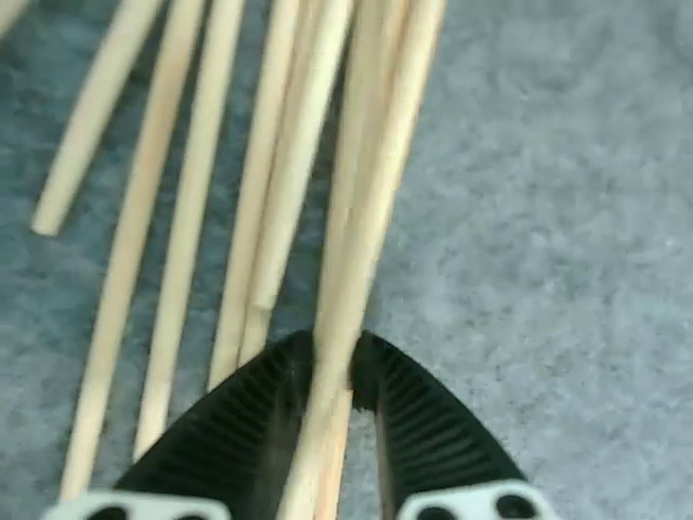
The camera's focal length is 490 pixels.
[request] Please tell me the depth of the surface at <367, 420> as seen from the camera. In mm, please.
[reply] 155 millimetres
[request] I want to know how far the surface at <49, 338> is from the camera. In mm, please.
[reply] 142 millimetres
[request] Q: distance between the surface at <627, 488> and the surface at <367, 420>? In mm, please.
[reply] 96 millimetres
[request] How far from the camera would you say the surface at <627, 488> is? In mm, please.
[reply] 170 millimetres
[request] I'd like to know the distance between the surface at <109, 496> and the surface at <49, 338>. In mm, please.
[reply] 87 millimetres
[request] Compare the surface at <482, 101> with the surface at <109, 496>: which one is closer to the camera?
[reply] the surface at <109, 496>
[request] What is the depth value of the surface at <571, 81>? In mm, please.
[reply] 148 millimetres
[request] What's the depth of the surface at <557, 387> in this frame? In mm, please.
[reply] 162 millimetres
